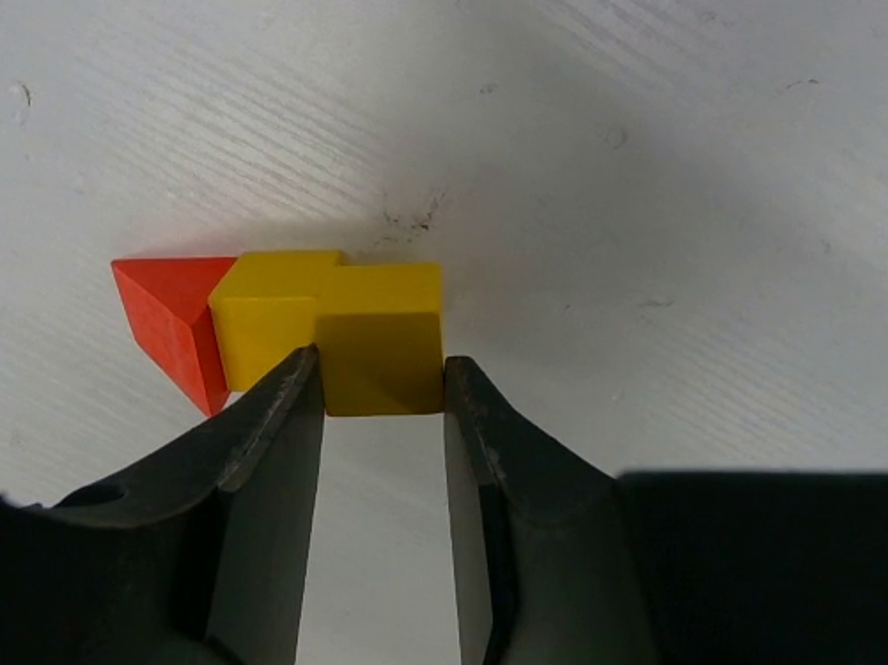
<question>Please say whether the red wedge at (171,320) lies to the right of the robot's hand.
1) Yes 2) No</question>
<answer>2)</answer>
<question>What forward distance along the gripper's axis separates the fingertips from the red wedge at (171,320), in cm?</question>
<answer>1.0 centimeters</answer>
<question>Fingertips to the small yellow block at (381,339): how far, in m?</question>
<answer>0.009 meters</answer>
